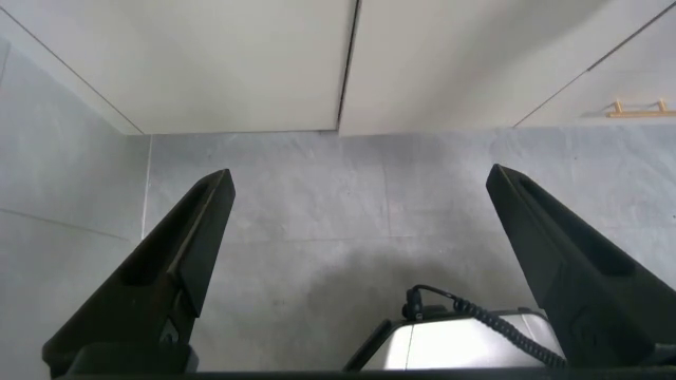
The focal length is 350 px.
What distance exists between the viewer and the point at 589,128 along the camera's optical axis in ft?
2.995

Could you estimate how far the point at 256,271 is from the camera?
72.2cm

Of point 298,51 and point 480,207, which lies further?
point 480,207

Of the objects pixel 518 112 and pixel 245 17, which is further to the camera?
pixel 518 112

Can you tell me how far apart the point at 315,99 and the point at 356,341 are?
0.492 meters

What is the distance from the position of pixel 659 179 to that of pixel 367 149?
825 mm

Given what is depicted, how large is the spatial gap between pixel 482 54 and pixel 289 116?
0.332m

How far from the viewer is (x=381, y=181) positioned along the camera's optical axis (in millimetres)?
800

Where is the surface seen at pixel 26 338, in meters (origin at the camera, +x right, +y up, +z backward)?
(-0.403, -0.188, -0.434)

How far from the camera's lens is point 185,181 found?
0.747 meters

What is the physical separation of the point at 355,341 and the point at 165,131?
0.562 meters

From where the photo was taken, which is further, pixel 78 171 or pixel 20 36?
pixel 78 171

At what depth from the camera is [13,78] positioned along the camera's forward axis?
0.411m

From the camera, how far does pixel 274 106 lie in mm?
584

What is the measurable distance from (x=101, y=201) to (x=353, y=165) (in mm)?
504

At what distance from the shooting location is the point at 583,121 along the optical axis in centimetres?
76.2

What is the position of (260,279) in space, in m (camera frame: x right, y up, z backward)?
(-0.163, -0.180, -0.720)

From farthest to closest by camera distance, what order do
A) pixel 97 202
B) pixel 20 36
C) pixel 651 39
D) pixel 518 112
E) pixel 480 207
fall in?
1. pixel 480 207
2. pixel 518 112
3. pixel 97 202
4. pixel 651 39
5. pixel 20 36

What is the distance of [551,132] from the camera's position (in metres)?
0.895

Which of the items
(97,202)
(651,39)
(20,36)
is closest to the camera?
(20,36)

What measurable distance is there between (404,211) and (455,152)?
20.7cm

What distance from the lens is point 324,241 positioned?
29.61 inches

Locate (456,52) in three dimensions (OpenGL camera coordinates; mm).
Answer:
(171, 203, -482)
